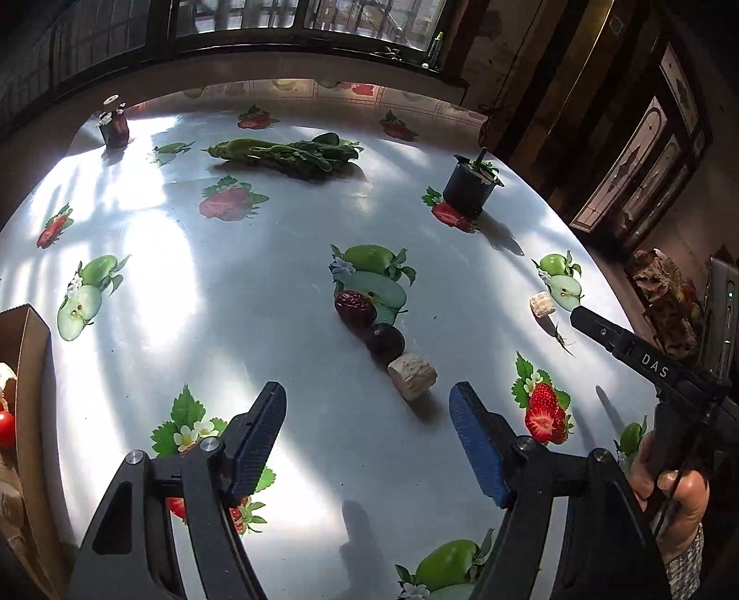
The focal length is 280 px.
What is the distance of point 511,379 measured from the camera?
0.699 feet

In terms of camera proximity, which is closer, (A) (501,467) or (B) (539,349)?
(A) (501,467)

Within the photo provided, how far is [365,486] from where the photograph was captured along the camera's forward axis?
146 millimetres

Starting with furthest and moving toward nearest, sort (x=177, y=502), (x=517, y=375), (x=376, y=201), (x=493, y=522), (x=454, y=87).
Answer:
(x=454, y=87) > (x=376, y=201) > (x=517, y=375) > (x=493, y=522) > (x=177, y=502)

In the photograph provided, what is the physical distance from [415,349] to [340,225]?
141 millimetres

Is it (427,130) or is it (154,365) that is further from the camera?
(427,130)

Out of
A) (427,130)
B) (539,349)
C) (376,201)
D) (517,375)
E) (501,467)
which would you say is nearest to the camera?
(501,467)

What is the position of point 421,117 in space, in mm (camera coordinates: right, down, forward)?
(108, -390, 470)

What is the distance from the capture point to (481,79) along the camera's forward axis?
902mm

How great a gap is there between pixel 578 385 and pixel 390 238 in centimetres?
25.0

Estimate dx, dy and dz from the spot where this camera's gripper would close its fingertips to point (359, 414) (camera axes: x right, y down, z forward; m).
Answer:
(-0.006, 0.031, 0.041)

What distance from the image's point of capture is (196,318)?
0.582 feet

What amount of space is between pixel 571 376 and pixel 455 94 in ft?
4.26

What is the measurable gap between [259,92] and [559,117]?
3.759 ft

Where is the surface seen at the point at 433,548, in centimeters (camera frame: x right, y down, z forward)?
(4.1, 14.9, 12.8)

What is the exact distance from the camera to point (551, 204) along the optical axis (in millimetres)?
1230

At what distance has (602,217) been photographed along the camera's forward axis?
1.98 m

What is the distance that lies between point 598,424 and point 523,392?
4.70 inches

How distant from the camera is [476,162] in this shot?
12.38 inches

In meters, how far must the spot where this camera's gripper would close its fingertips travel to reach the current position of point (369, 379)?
0.06

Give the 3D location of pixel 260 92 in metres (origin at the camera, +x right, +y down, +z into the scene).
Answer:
(-0.199, -0.404, 0.382)

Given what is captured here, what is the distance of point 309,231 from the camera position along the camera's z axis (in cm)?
25.2

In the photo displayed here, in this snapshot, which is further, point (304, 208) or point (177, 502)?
point (304, 208)

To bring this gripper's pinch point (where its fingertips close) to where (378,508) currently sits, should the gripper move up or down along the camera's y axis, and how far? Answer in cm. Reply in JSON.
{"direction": "down", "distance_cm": 8.3}

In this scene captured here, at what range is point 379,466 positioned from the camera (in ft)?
0.51

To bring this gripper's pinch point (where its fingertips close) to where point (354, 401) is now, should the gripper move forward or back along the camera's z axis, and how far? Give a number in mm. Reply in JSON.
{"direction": "forward", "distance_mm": 45}
